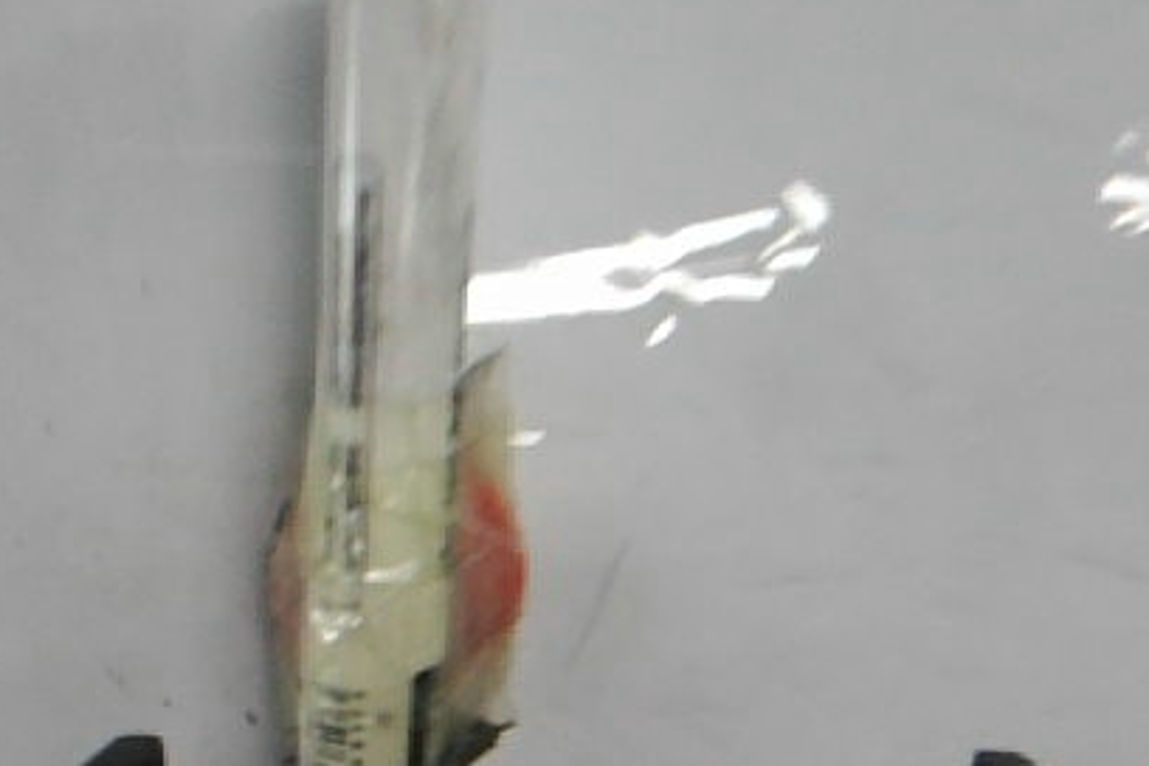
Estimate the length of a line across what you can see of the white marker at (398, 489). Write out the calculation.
True size ≈ 1.6 cm
Endpoints: (305, 484), (451, 492)
Size in pixels = √((451 − 305)² + (492 − 484)²) = 146 px
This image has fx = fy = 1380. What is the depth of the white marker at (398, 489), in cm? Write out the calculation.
Distance = focal length × true size / size in pixels = 1380 × 1.6 / 146 = 15.1 cm
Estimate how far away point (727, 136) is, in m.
0.173
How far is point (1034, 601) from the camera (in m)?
0.196
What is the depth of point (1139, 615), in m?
0.201
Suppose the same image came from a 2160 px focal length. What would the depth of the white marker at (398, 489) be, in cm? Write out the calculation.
Distance = focal length × true size / size in pixels = 2160 × 1.6 / 146 = 23.7 cm
